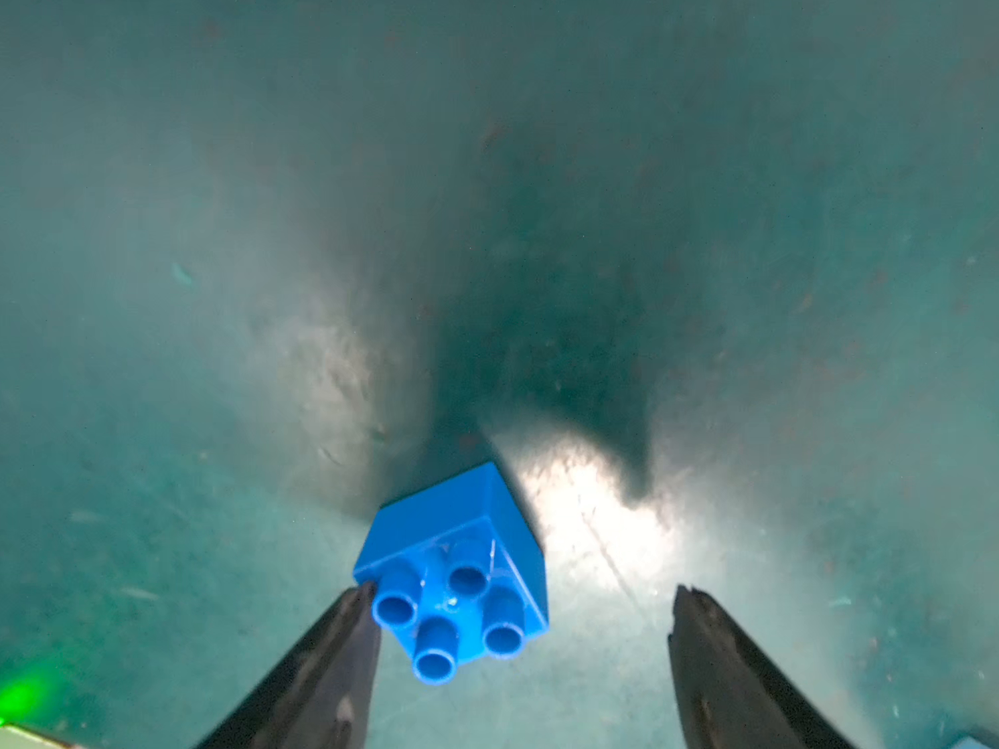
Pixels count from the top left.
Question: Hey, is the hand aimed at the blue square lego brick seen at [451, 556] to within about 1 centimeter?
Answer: No.

